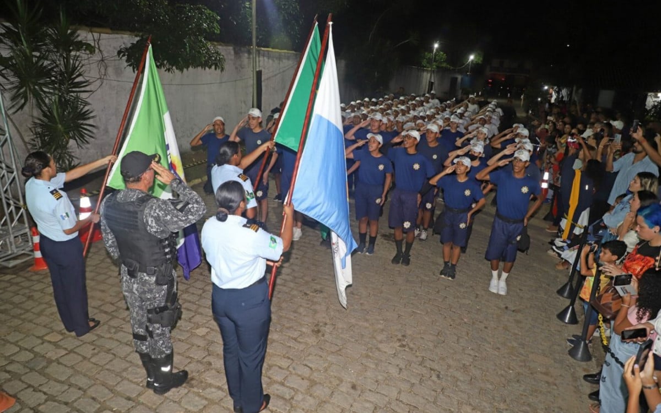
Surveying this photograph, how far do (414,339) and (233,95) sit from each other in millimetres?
14296

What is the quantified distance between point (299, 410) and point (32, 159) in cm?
368

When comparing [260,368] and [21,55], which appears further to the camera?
[21,55]

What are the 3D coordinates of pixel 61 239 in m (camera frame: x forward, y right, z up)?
(4.63, -2.87, -0.35)

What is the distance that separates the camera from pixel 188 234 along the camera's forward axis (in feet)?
20.5

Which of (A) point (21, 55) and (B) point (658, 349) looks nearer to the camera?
(B) point (658, 349)

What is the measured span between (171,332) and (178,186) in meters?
2.30

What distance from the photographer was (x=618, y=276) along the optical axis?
377 cm

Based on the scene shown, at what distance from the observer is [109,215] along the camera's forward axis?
3.84 m

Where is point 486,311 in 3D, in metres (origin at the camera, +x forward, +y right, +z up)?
(6.25, 2.25, -1.51)

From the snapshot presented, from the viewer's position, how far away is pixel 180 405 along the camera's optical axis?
421 centimetres

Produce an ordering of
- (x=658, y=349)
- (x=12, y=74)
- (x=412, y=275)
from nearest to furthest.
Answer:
(x=658, y=349)
(x=412, y=275)
(x=12, y=74)

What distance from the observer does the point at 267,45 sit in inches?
806

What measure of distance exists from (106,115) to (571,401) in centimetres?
1242

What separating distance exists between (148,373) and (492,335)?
4.16 m

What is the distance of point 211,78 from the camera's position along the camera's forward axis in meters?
16.1

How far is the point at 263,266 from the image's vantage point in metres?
3.71

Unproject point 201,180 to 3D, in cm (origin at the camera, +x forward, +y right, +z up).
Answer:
(1208, -358, 73)

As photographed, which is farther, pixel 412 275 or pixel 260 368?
pixel 412 275

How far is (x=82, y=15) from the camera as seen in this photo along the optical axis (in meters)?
11.8

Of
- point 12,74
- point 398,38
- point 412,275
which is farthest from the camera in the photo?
point 398,38

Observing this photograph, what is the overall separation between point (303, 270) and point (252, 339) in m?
3.38

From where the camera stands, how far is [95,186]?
10805mm
